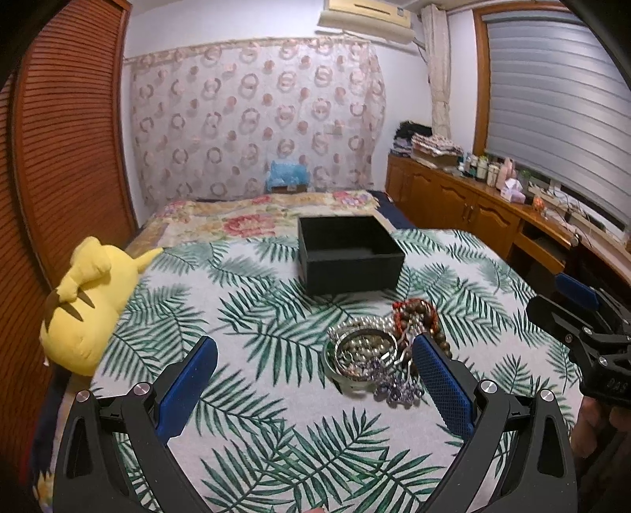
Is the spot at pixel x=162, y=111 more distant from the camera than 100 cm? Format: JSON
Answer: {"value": true}
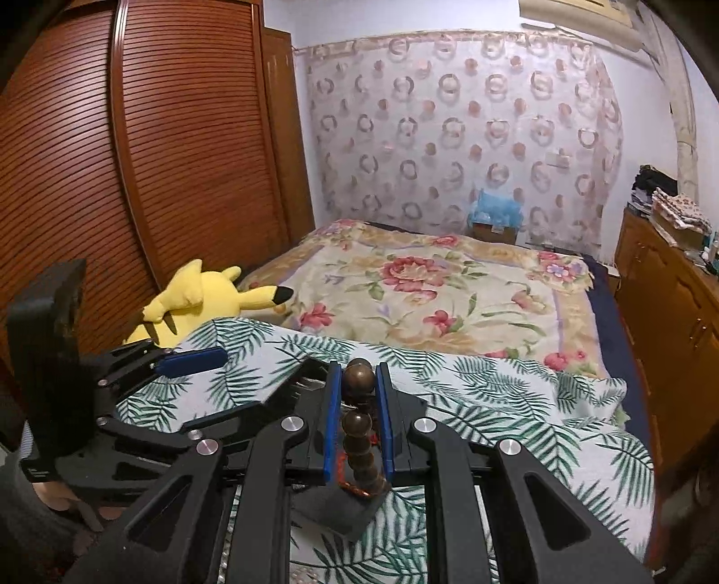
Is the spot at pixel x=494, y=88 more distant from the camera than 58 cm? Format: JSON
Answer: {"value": true}
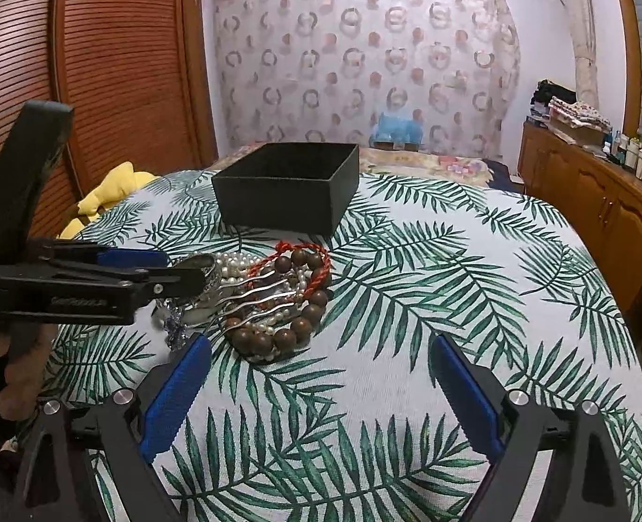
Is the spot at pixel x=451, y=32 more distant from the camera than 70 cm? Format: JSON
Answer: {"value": true}
